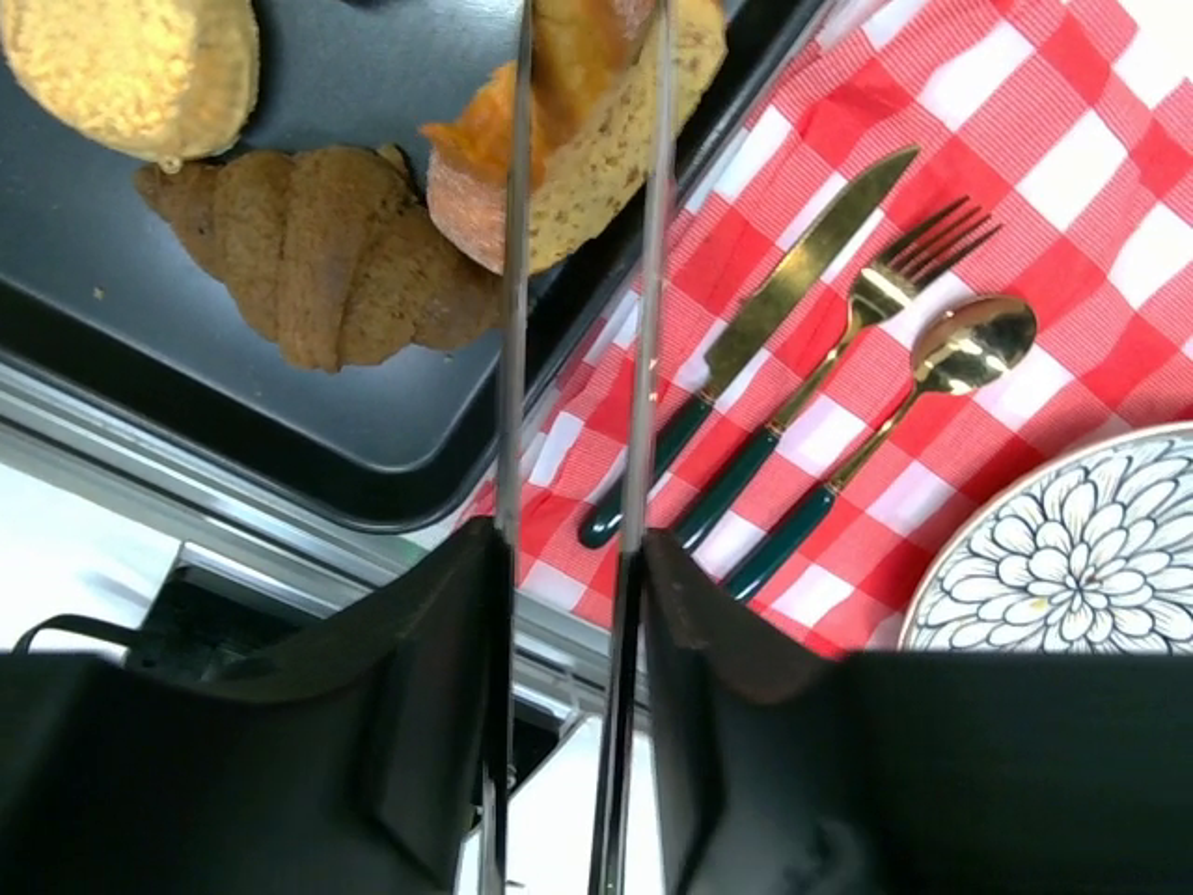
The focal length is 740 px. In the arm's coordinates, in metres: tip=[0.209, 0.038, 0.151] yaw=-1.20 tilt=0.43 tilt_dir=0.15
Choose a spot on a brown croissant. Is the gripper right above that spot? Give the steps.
Brown croissant: pixel (317, 252)
Spot straight below the gripper: (546, 341)
Error right in the image ~ -0.065 m
Error up in the image ~ 0.039 m
Image right, in the arm's axes = (cos(yaw), sin(yaw)) = (cos(-1.20), sin(-1.20)) = (0.362, -0.932)
Image up, in the arm's axes = (-sin(yaw), cos(yaw)) = (0.932, 0.362)
Move = error right * image right + error up * image up = -0.065 * (0.362, -0.932) + 0.039 * (0.932, 0.362) = (0.013, 0.075) m
Goal = tip + move = (0.209, 0.038) + (0.013, 0.075) = (0.222, 0.113) m
Length of the move = sqrt(0.013**2 + 0.075**2) = 0.076 m
Lined up (within 0.02 m)? 0.076 >= 0.02, so no
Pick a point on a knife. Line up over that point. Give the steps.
Knife: pixel (783, 299)
Spot straight below the gripper: (546, 341)
Error right in the image ~ 0.089 m
Error up in the image ~ 0.011 m
Image right, in the arm's axes = (cos(yaw), sin(yaw)) = (cos(-1.20), sin(-1.20)) = (0.362, -0.932)
Image up, in the arm's axes = (-sin(yaw), cos(yaw)) = (0.932, 0.362)
Move = error right * image right + error up * image up = 0.089 * (0.362, -0.932) + 0.011 * (0.932, 0.362) = (0.042, -0.079) m
Goal = tip + move = (0.209, 0.038) + (0.042, -0.079) = (0.251, -0.041) m
Length of the move = sqrt(0.042**2 + (-0.079)**2) = 0.089 m
Lined up to begin with (within 0.02 m)? 0.089 >= 0.02, so no
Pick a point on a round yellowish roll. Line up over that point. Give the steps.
Round yellowish roll: pixel (140, 68)
Spot straight below the gripper: (546, 341)
Error right in the image ~ -0.107 m
Error up in the image ~ 0.087 m
Image right, in the arm's axes = (cos(yaw), sin(yaw)) = (cos(-1.20), sin(-1.20)) = (0.362, -0.932)
Image up, in the arm's axes = (-sin(yaw), cos(yaw)) = (0.932, 0.362)
Move = error right * image right + error up * image up = -0.107 * (0.362, -0.932) + 0.087 * (0.932, 0.362) = (0.042, 0.131) m
Goal = tip + move = (0.209, 0.038) + (0.042, 0.131) = (0.251, 0.169) m
Length of the move = sqrt(0.042**2 + 0.131**2) = 0.138 m
Lined up to begin with (within 0.02 m)? 0.138 >= 0.02, so no
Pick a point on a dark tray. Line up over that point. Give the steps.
Dark tray: pixel (224, 401)
Spot straight below the gripper: (546, 341)
Error right in the image ~ -0.123 m
Error up in the image ~ -0.026 m
Image right, in the arm's axes = (cos(yaw), sin(yaw)) = (cos(-1.20), sin(-1.20)) = (0.362, -0.932)
Image up, in the arm's axes = (-sin(yaw), cos(yaw)) = (0.932, 0.362)
Move = error right * image right + error up * image up = -0.123 * (0.362, -0.932) + (-0.026) * (0.932, 0.362) = (-0.069, 0.105) m
Goal = tip + move = (0.209, 0.038) + (-0.069, 0.105) = (0.140, 0.143) m
Length of the move = sqrt((-0.069)**2 + 0.105**2) = 0.126 m
Lined up to begin with (within 0.02 m)? 0.126 >= 0.02, so no
